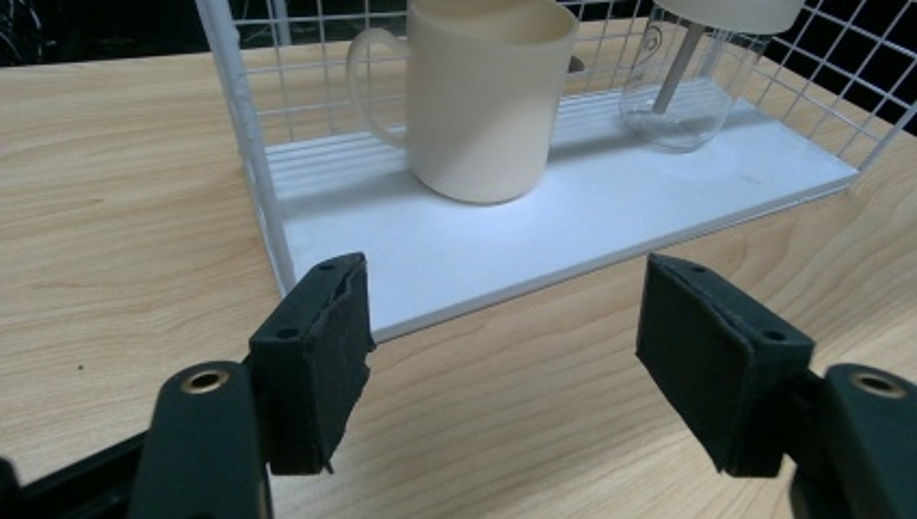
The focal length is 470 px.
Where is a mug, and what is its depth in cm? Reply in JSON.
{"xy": [476, 98], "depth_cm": 22.1}
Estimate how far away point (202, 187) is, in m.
0.28
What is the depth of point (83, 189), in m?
0.26
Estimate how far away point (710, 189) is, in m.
0.30
